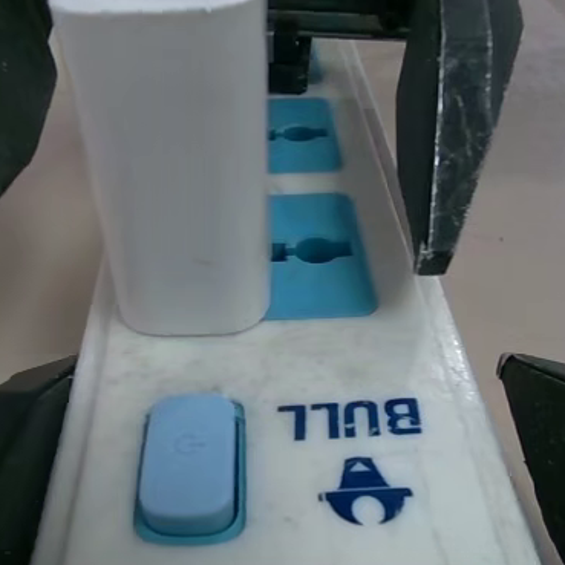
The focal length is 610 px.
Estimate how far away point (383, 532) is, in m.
0.07
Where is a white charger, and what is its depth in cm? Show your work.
Location: (166, 146)
Endpoints: (85, 149), (266, 148)
Apparent span = sqrt((266 - 85)**2 + (149 - 148)**2) = 181 px
Actual span ~ 2.1 cm
Distance = focal length * actual span / apparent span = 610 * 2.1 / 181 = 7.1 cm
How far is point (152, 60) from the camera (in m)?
0.06
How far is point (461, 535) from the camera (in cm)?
6.6
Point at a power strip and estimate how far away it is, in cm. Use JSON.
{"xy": [363, 423], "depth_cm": 7.7}
